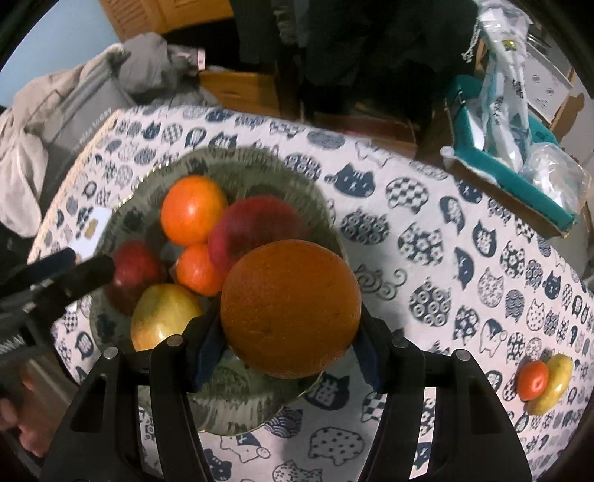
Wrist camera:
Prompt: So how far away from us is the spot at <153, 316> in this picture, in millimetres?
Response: 128 millimetres.

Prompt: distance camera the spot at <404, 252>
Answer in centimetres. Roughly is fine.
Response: 16 centimetres.

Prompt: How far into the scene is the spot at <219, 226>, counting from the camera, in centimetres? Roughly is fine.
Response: 15 centimetres.

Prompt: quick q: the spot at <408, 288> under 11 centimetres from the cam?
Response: No.

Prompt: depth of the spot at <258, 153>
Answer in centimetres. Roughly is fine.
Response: 21 centimetres.

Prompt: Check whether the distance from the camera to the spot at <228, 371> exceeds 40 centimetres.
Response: No.

